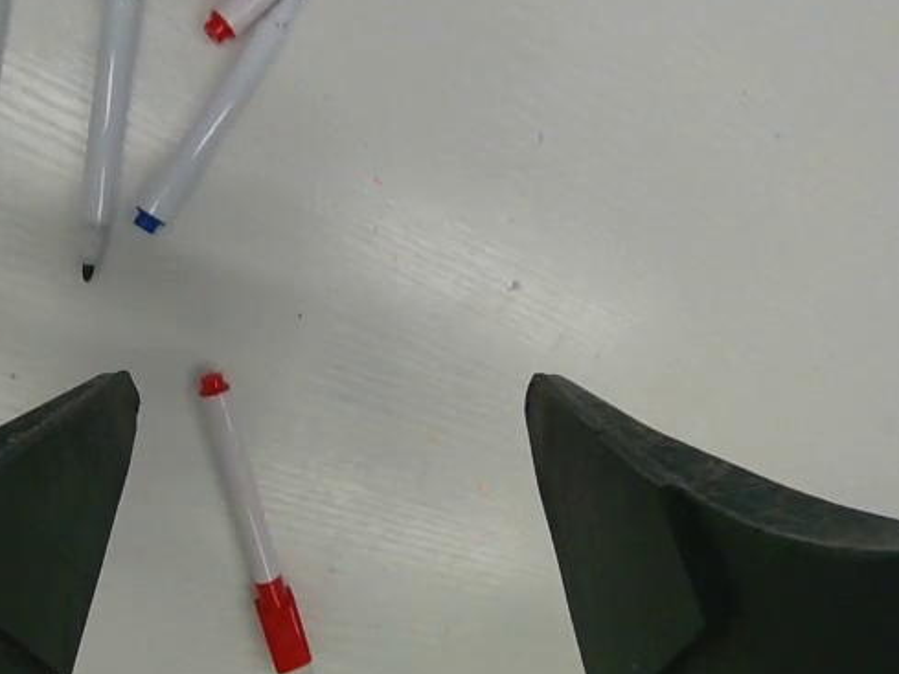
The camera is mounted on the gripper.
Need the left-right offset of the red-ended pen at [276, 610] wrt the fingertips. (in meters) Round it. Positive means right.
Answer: -0.02
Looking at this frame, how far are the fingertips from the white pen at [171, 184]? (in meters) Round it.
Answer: 0.09
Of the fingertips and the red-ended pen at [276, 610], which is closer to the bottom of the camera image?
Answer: the red-ended pen at [276, 610]
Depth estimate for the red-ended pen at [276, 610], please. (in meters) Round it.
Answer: 0.24
